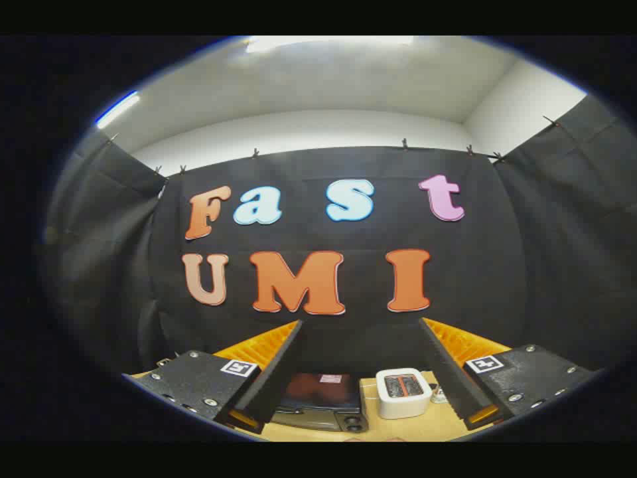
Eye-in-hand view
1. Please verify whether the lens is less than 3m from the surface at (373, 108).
yes
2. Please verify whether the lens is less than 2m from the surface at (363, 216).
yes
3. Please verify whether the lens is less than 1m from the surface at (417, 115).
no
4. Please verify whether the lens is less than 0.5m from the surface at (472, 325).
no
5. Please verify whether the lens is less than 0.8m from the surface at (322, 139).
no
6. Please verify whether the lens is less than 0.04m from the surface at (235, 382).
no
